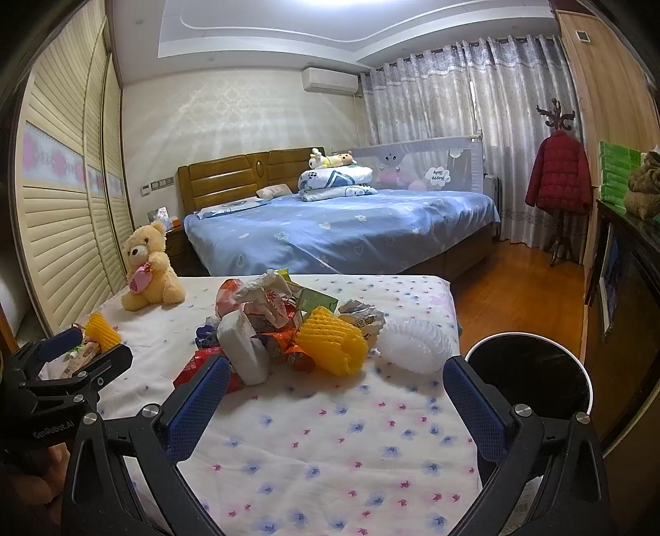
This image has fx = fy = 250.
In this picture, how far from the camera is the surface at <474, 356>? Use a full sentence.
Relative to the camera, the surface at <474, 356> sits at a depth of 28.1 cm.
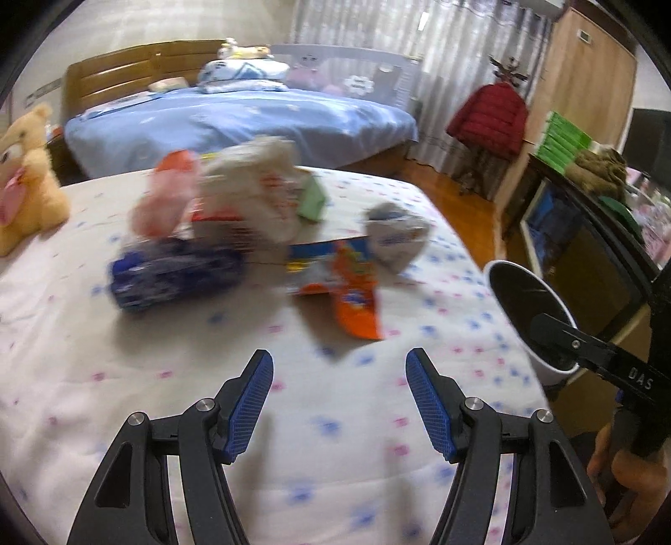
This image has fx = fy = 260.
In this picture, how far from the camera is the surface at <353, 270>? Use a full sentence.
Relative to the camera, the surface at <353, 270> sits at a depth of 21.3 cm.
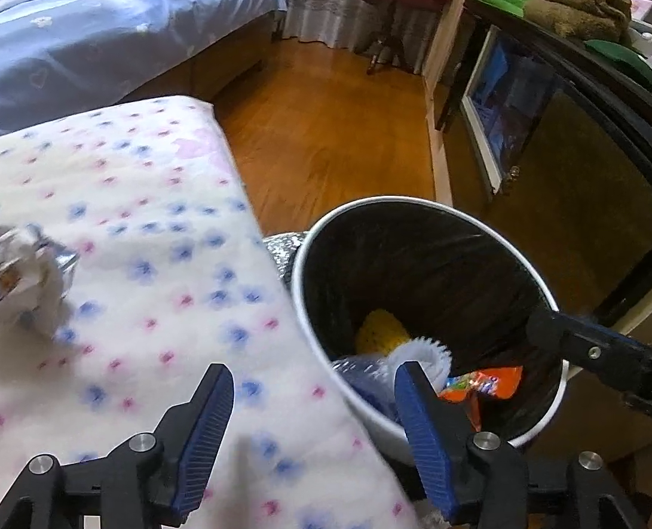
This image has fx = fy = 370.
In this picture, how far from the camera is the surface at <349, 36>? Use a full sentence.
Relative to the camera, the surface at <349, 36> sits at a depth of 209.8 cm.
